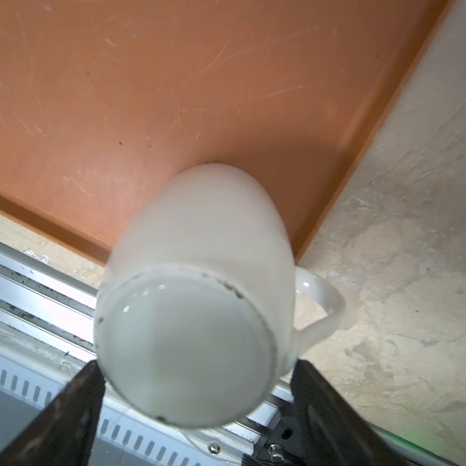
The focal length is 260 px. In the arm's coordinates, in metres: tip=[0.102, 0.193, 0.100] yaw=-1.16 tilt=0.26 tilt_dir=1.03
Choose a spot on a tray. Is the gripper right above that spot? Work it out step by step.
Tray: pixel (71, 101)
Going straight down, the gripper lands at: (195, 379)
Offset right in the picture: about -0.088 m
Offset up in the picture: about 0.103 m
Picture right, in the arm's axes = (cos(yaw), sin(yaw)) = (cos(-1.16), sin(-1.16)) = (0.399, -0.917)
Picture up, in the arm's axes = (-sin(yaw), cos(yaw)) = (0.917, 0.399)
Move = offset right * picture right + offset up * picture up = -0.088 * (0.399, -0.917) + 0.103 * (0.917, 0.399) = (0.059, 0.122) m
Target = tip + move = (0.102, 0.193) + (0.059, 0.122) = (0.161, 0.315) m
Length of the move = sqrt(0.059^2 + 0.122^2) = 0.136 m
Lined up (within 0.02 m)? 0.136 >= 0.02, so no
